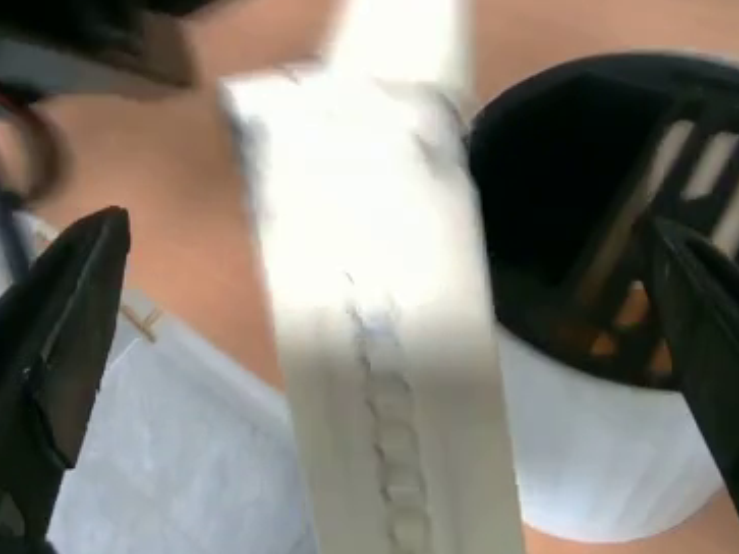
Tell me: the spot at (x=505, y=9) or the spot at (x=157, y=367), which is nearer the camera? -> spot at (x=505, y=9)
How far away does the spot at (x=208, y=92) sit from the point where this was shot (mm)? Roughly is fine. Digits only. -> 603
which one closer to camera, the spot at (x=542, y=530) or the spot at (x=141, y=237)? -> spot at (x=542, y=530)
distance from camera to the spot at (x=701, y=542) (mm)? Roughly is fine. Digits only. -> 339
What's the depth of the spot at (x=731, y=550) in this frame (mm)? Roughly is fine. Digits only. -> 336
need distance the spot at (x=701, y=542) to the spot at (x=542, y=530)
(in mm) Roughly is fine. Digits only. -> 76
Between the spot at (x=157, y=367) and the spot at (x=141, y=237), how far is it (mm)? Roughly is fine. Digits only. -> 937
